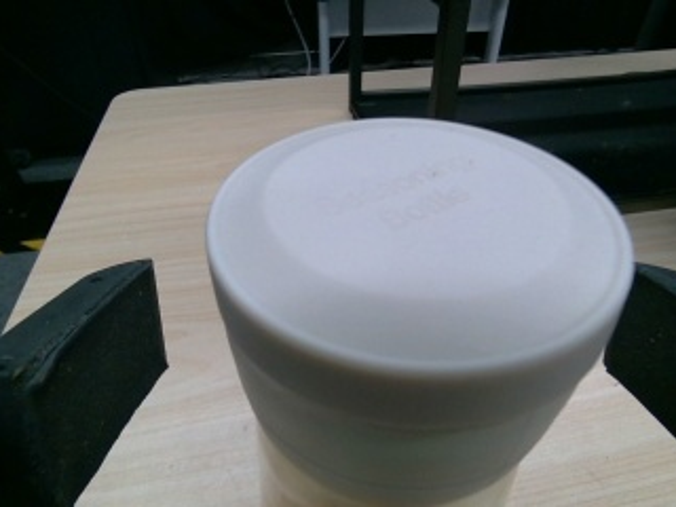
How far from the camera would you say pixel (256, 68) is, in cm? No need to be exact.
About 219 cm.
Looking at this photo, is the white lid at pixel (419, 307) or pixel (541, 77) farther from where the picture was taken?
Pixel (541, 77).
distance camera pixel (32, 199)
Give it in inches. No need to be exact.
About 53 in.
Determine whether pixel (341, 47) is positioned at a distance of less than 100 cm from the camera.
No.
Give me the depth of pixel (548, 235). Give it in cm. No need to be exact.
About 6 cm.
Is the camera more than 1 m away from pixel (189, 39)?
Yes.
